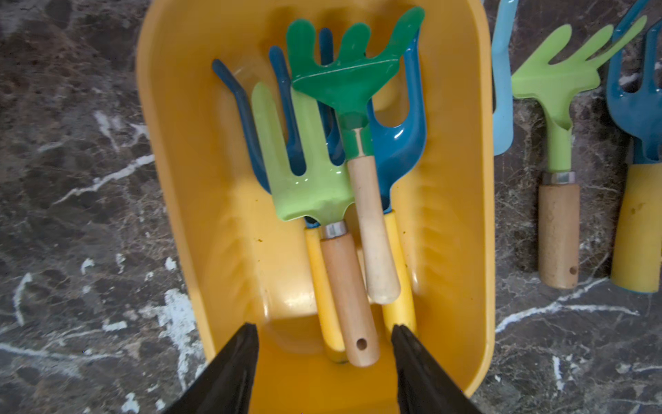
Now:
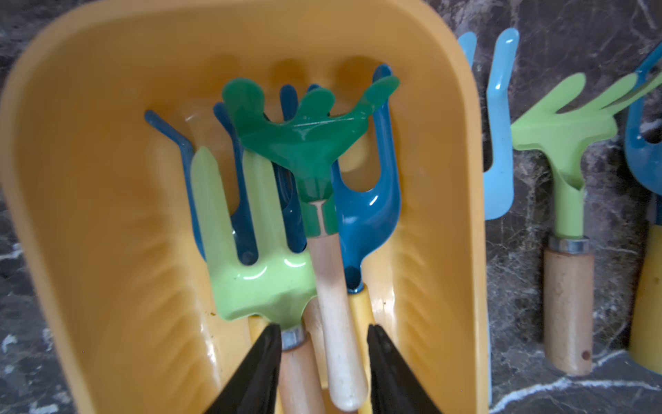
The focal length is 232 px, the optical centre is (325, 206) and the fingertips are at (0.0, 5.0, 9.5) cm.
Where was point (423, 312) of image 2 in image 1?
[440, 229]
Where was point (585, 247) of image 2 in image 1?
[572, 177]
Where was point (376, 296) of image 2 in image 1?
[401, 222]
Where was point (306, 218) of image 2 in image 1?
[346, 144]
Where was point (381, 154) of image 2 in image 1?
[408, 93]
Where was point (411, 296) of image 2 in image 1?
[429, 222]
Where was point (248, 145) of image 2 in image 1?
[297, 86]
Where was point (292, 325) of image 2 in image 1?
[336, 221]
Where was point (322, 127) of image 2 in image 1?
[359, 69]
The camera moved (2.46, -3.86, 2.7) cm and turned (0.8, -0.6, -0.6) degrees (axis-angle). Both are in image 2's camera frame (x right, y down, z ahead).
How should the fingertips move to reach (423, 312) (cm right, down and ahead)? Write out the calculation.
In image 1: (440, 229)
Lens distortion: small
Corrected for the turn = (440, 229) rotated by (-0.8, 0.6, 0.6) degrees = (443, 234)
Disparity in y = 234 - 312 = -78 px
Pixels from centre = 234 - 206 = 28 px
Depth = (focal length × move down - pixels from centre × move ahead) / disparity = (232 × (-3.86) - 28 × 2.7) / (-78) = (-895.52 - 75.6) / (-78) = -971.12 / (-78) = 12.5 cm
Right of the camera ≈ 5.3 cm
Down from the camera ≈ 5.4 cm
Offset = (right, down, depth) - fingertips = (5.3, 5.4, 12.5) - (0.0, 5.0, 9.5) = (5.3, 0.4, 3.0) cm
Between the fingers? no
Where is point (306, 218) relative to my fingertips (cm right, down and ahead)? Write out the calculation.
In image 1: (346, 144)
Lens distortion: small
Corrected for the turn = (346, 144) rotated by (-0.8, 0.6, 0.6) degrees = (349, 148)
Disparity in y = 148 - 218 = -70 px
Pixels from centre = 148 - 206 = -58 px
Depth = (focal length × move down - pixels from centre × move ahead) / disparity = (232 × (-3.86) - (-58) × 2.7) / (-70) = (-895.52 - (-156.6)) / (-70) = -738.92 / (-70) = 10.6 cm
Right of the camera = (x - centre x) × depth / focal length = (306 - 325) × 10.6 / 232 = -0.9 cm
Down from the camera = (y - centre y) × depth / focal length = (218 - 206) × 10.6 / 232 = 0.5 cm
Offset = (right, down, depth) - fingertips = (-0.9, 0.5, 10.6) - (0.0, 5.0, 9.5) = (-0.9, -4.5, 1.1) cm
Between the fingers? no
